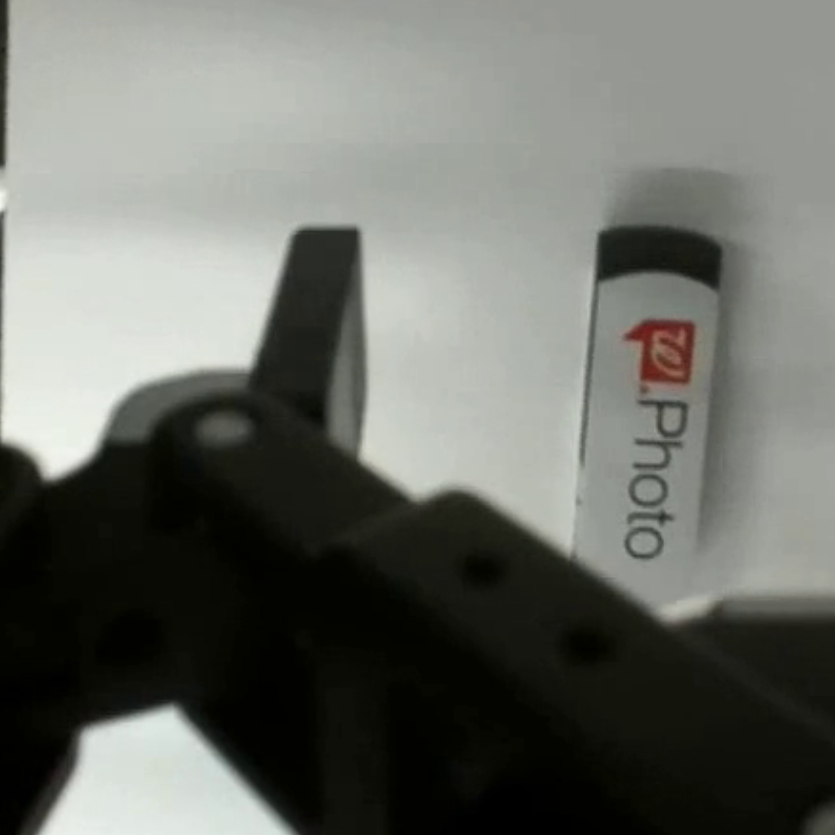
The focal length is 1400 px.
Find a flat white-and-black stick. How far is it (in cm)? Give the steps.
Position in the image: (649, 412)
Edges: (584, 409), (710, 420)
Apparent size = √((710 − 584)² + (420 − 409)²) = 126 px
Physical size ≈ 1.9 cm
Distance = focal length × physical size / apparent size = 1400 × 1.9 / 126 = 21.1 cm
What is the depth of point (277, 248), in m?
0.21
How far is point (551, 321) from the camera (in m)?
0.21
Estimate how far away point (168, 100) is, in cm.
20.9
